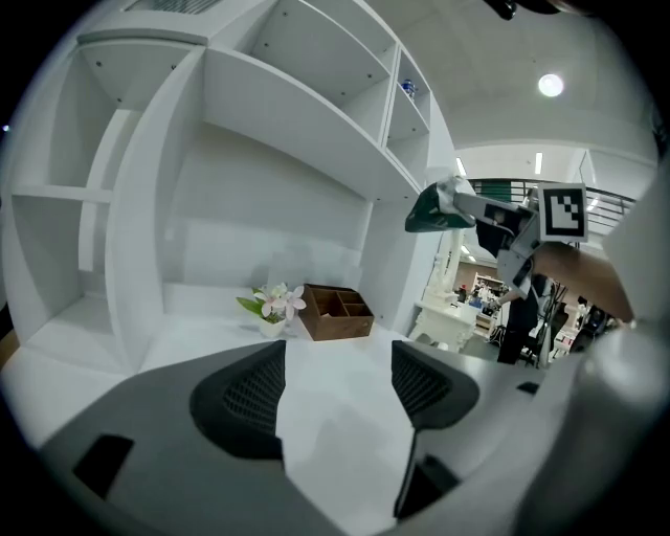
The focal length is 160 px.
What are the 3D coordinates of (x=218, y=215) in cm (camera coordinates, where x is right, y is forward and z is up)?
(-33.4, 37.1, 14.7)

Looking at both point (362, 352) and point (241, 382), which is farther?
point (362, 352)

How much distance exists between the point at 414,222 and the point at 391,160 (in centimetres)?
19.1

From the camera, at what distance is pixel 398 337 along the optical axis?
0.509 m

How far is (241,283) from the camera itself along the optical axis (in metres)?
0.453

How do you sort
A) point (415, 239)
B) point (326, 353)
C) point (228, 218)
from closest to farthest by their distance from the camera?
point (326, 353) → point (228, 218) → point (415, 239)

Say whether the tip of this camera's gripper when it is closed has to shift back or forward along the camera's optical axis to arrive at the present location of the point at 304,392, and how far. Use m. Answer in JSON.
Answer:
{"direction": "forward", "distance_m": 0.112}

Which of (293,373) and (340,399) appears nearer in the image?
(340,399)

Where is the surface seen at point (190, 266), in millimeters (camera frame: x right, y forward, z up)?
(-417, 352, 2)

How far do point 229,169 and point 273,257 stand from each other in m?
0.289

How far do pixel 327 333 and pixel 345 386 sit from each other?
0.161m

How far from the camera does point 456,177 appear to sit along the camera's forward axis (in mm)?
206

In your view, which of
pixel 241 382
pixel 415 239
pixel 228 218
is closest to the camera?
pixel 241 382

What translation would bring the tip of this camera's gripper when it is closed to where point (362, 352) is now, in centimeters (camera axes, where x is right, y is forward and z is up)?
(6.0, 27.5, -17.2)

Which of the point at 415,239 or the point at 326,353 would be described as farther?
the point at 415,239

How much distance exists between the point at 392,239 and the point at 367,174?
0.868ft

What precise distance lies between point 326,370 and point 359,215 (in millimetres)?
597

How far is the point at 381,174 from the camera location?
427 millimetres

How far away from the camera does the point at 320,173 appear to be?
0.520 m

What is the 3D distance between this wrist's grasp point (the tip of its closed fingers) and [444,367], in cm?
7.2

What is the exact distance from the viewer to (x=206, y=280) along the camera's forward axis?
38.8 cm

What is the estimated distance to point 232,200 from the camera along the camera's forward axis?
15.17 inches

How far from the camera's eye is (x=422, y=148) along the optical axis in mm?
498

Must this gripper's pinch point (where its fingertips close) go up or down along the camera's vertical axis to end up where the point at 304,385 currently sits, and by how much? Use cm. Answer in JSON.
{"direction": "down", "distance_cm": 15.5}

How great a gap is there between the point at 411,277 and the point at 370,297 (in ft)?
0.623

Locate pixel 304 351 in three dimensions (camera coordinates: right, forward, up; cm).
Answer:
(-7.6, 33.7, -19.5)

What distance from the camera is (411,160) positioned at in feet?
1.745
